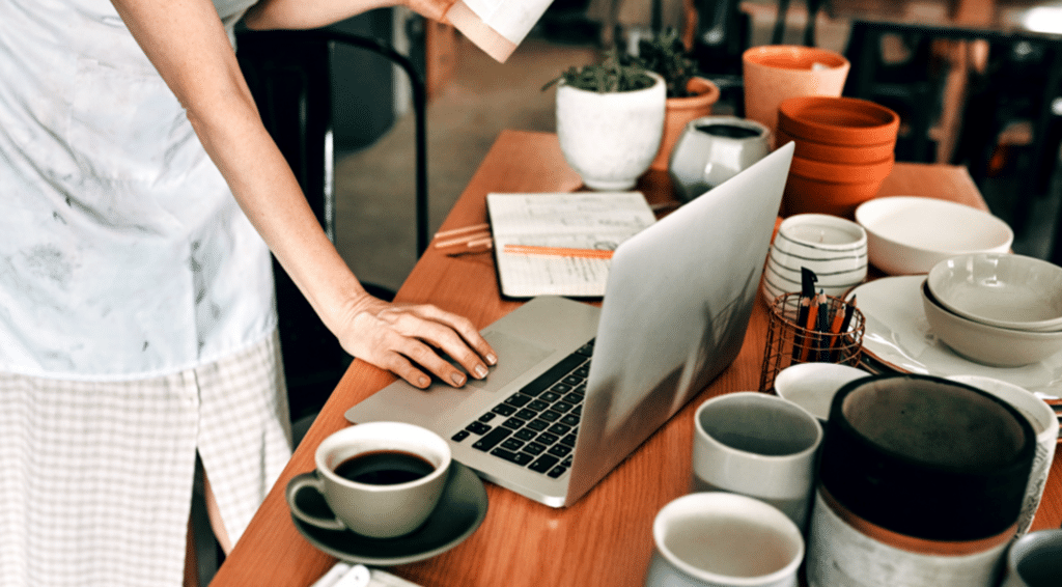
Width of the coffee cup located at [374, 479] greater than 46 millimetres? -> yes
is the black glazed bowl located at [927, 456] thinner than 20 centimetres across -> yes
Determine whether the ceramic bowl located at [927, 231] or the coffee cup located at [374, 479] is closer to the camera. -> The coffee cup is nearer.
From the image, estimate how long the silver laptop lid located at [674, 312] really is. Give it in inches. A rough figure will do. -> It comes to about 13 inches.
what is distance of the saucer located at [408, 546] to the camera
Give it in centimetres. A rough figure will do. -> It's about 83 centimetres away.
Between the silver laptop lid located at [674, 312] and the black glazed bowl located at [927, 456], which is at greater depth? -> That would be the silver laptop lid.
